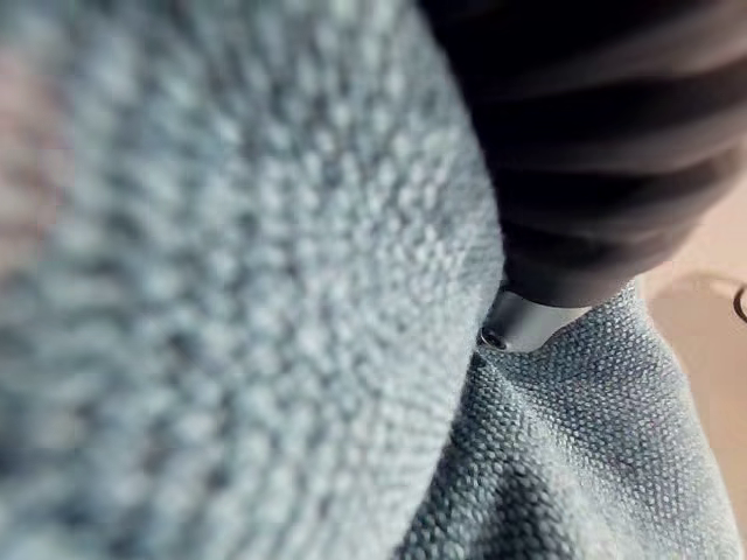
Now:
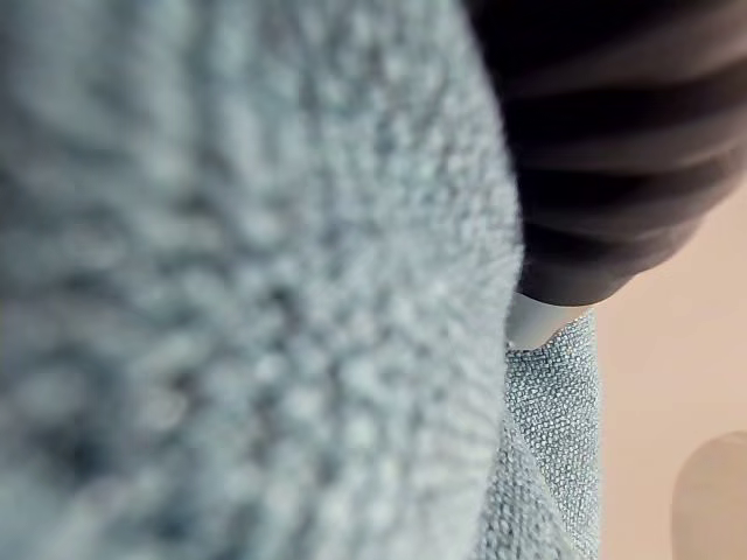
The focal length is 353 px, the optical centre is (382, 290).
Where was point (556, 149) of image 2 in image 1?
on the gripper
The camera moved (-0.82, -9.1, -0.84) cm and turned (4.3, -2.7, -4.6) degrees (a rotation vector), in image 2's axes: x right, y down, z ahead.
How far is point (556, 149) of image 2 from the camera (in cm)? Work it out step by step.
Match in image 1: it moves with the camera, so can't triangulate
Depth ≈ 4.9 cm
